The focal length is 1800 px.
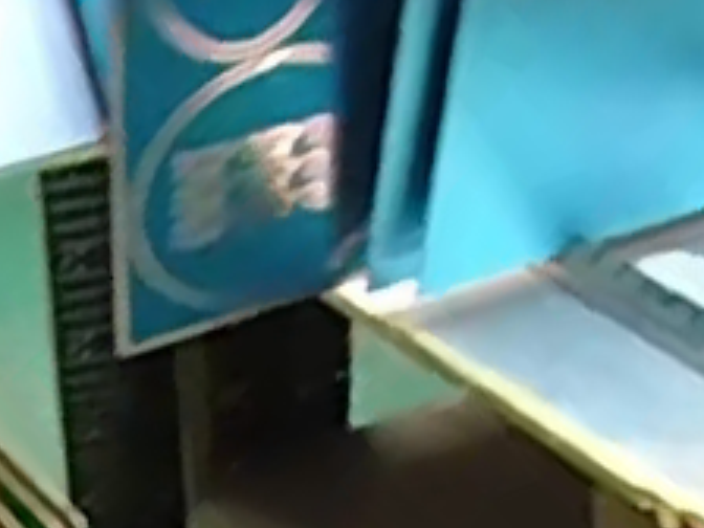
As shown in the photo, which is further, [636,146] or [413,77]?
[636,146]

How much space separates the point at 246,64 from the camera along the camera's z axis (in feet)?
2.622

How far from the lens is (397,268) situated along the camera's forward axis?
2.925ft

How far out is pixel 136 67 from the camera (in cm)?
78.2

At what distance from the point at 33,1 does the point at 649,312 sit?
0.424 m

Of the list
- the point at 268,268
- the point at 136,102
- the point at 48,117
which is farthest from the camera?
the point at 48,117

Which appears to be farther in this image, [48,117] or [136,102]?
[48,117]

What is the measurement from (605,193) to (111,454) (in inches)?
16.70

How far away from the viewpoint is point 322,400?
1.449 meters

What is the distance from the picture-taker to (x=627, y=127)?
123.6 centimetres

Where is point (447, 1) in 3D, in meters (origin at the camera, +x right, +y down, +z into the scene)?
(0.043, -0.116, 0.798)

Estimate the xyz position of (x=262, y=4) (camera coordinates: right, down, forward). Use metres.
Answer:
(-0.039, -0.112, 0.776)

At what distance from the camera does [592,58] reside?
1.217 m

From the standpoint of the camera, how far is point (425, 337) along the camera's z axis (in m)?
0.911

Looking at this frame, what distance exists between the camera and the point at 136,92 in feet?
2.584

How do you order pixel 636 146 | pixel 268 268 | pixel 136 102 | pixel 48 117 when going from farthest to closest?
pixel 636 146 → pixel 48 117 → pixel 268 268 → pixel 136 102

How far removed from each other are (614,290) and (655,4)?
31.8 cm

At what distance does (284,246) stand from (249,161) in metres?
0.076

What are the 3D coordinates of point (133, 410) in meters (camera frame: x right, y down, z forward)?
(-0.163, 0.109, 1.345)

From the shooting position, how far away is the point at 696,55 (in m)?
1.166

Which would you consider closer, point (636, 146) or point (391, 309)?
point (391, 309)

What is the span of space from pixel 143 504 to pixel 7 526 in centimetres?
48.9

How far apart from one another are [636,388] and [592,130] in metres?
0.406
